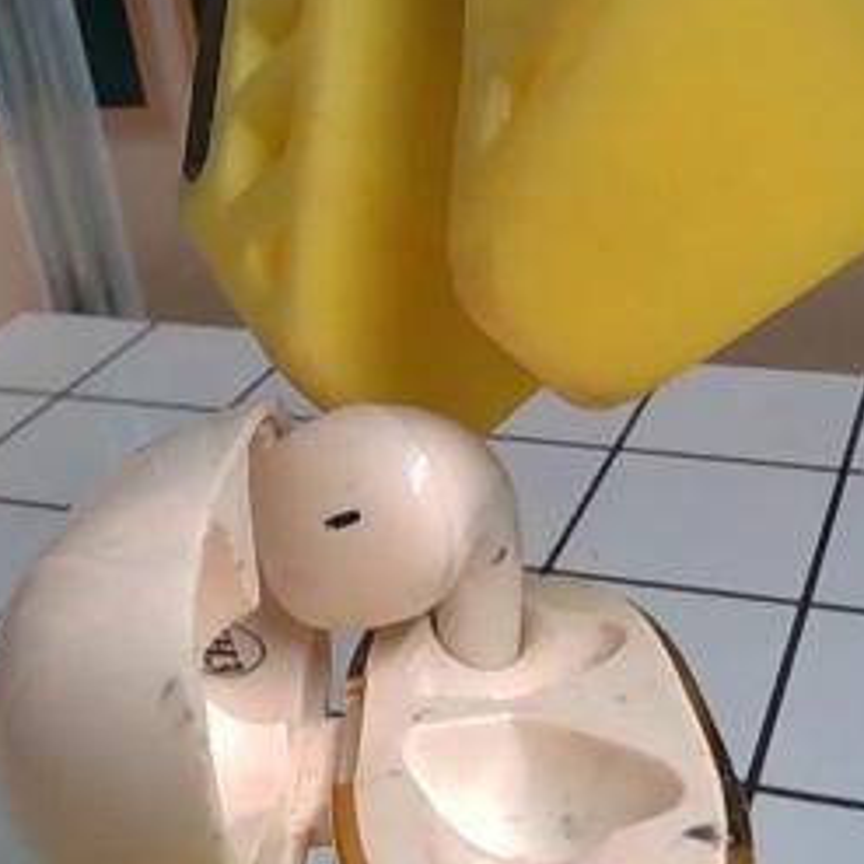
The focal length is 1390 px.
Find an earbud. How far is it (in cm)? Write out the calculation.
Position in the image: (379, 501)
Edges: (386, 407), (386, 624)
Size in the image = 624 - 407 = 217 px
True size: about 1.4 cm
Distance = focal length * true size / size in the image = 1390 * 1.4 / 217 = 9.0 cm
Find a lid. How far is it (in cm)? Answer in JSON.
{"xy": [152, 701], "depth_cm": 6.2}
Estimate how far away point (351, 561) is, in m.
0.085
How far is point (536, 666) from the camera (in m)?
0.089
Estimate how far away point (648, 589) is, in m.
0.521
